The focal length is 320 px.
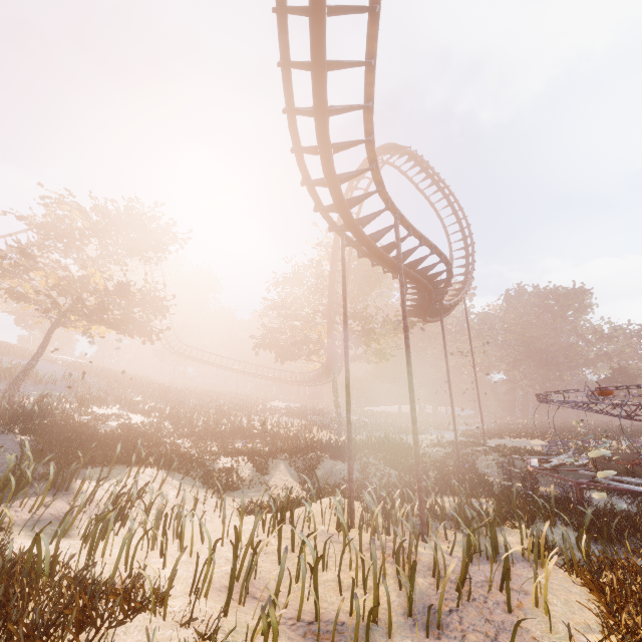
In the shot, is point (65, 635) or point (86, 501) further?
point (86, 501)

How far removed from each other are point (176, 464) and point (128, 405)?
17600 mm

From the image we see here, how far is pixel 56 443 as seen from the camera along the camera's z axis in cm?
1388

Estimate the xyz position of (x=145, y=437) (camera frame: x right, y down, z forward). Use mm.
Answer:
(-10071, 6724, 18469)

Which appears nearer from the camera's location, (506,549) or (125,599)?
(125,599)

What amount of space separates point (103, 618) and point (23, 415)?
18245 millimetres

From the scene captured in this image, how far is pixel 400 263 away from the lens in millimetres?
10023

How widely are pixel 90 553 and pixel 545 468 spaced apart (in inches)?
673

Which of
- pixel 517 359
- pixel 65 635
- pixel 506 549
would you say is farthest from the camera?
pixel 517 359

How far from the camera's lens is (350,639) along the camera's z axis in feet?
14.7

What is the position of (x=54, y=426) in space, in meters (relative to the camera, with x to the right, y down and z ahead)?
(-13.27, 5.28, 16.00)

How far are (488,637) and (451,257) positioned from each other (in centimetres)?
2858

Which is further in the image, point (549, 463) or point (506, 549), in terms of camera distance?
point (549, 463)

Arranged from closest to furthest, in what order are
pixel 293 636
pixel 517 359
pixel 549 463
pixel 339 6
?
pixel 293 636 → pixel 339 6 → pixel 549 463 → pixel 517 359

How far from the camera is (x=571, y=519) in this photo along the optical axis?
10.2 m

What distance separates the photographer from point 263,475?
15.0 m

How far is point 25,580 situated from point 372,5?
12.1 m

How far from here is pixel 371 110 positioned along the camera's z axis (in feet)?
26.8

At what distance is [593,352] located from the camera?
203ft

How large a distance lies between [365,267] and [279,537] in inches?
1042

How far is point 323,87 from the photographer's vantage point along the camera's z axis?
23.9 ft

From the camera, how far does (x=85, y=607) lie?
4152 mm

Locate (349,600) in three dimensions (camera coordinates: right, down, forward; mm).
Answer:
(484, 4729, 5434)
